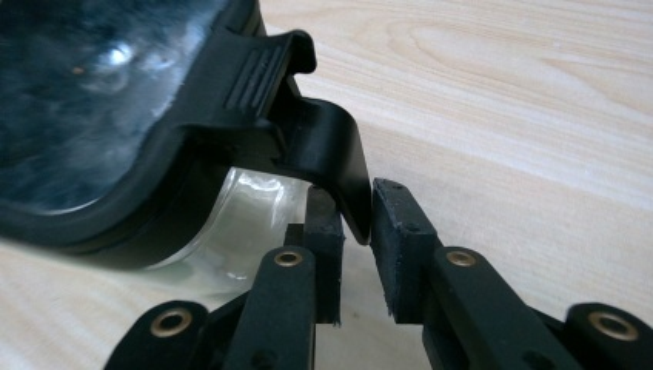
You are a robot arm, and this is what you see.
- From where the camera is, is the surface at 418,184 the more distant one compared to the surface at 120,256?
- Yes.
- From where the camera is, is the surface at 411,306 the more distant one compared to the surface at 245,261?
- No.
- From where the camera is, is the surface at 430,62 the more distant one compared to the surface at 431,250?
- Yes.
- At what distance from the camera does the surface at 277,218 appear? Answer in a sentence.
- It's about 14.3 centimeters away.
